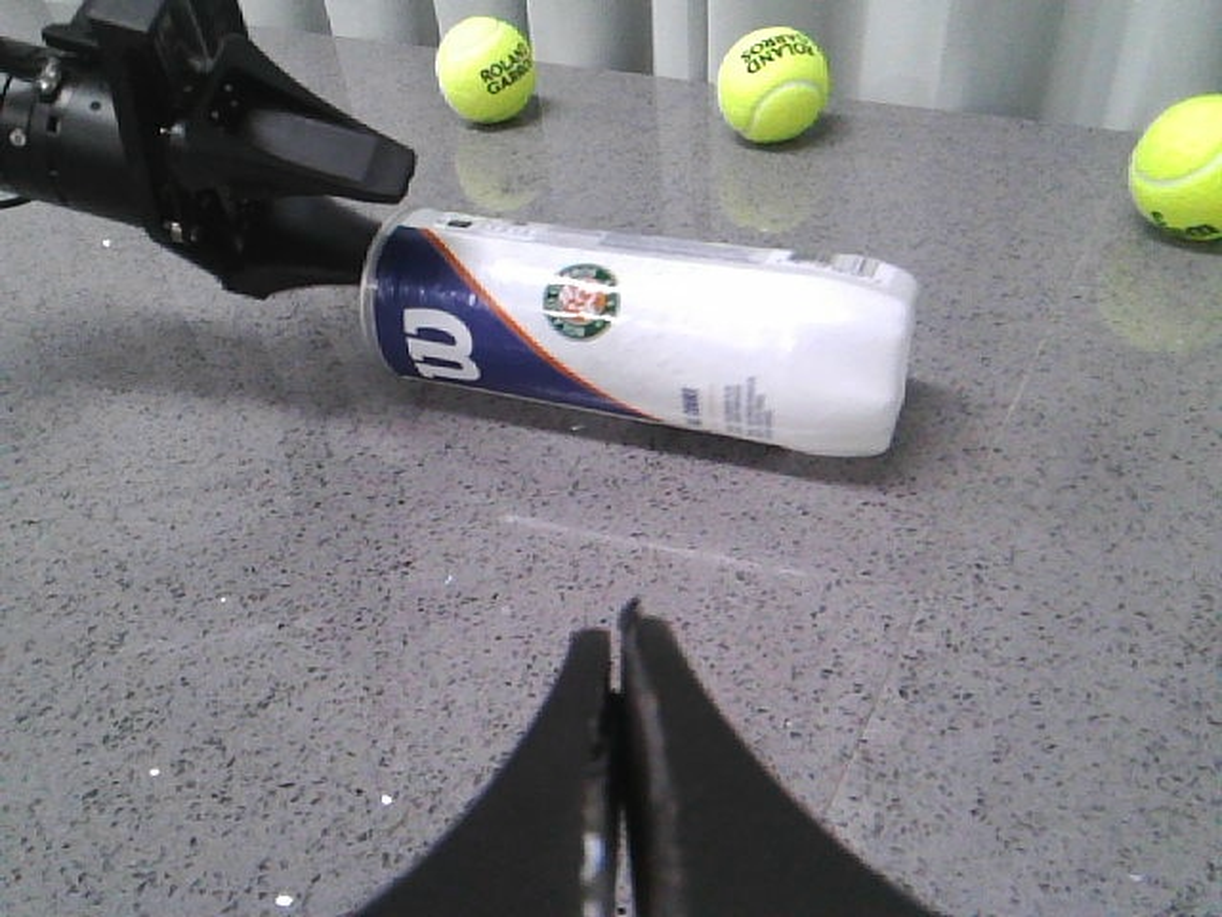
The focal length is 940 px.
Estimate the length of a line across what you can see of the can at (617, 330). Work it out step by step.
Real size: about 21.1 cm
Edges: (361, 302), (906, 362)
Apparent size = sqrt((906 - 361)^2 + (362 - 302)^2) = 548 px
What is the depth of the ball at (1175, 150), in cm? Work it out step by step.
Real size: about 6.2 cm
Edges: (1175, 104), (1175, 235)
Apparent size = 235 - 104 = 131 px
Distance = focal length * real size / apparent size = 940 * 6.2 / 131 = 44.5 cm
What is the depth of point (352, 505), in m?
0.364
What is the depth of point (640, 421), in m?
0.390
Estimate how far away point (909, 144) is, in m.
0.583
